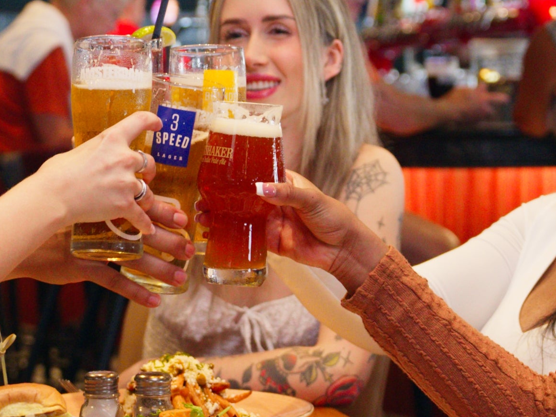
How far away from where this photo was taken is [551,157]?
4741mm

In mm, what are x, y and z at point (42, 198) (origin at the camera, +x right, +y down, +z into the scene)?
(-244, -10, 1402)

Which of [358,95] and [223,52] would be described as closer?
[223,52]

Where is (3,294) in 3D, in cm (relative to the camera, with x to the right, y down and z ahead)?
(-71, 22, 349)

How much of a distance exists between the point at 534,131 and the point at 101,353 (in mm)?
1657

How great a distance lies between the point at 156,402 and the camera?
5.03 feet

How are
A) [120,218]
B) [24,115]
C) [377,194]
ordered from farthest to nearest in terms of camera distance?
[24,115], [377,194], [120,218]

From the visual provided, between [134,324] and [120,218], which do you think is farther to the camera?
[134,324]

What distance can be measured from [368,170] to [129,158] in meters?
1.32

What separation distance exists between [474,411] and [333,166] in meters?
1.13

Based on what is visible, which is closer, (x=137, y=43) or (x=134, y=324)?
(x=137, y=43)

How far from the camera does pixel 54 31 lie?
5786 millimetres

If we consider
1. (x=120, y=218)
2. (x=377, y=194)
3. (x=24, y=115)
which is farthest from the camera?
(x=24, y=115)

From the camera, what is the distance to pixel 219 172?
1687 millimetres

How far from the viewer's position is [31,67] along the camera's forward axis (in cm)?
572

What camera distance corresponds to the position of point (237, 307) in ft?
8.65

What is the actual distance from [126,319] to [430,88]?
2.59 meters

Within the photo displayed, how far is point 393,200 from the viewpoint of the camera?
2717 millimetres

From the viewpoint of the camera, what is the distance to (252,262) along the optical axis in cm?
174

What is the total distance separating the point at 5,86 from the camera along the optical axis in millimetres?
5808

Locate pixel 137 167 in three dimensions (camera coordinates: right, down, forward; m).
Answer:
(-0.15, -0.04, 1.50)

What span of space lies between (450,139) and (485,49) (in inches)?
47.4

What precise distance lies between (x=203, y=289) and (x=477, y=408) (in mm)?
1004
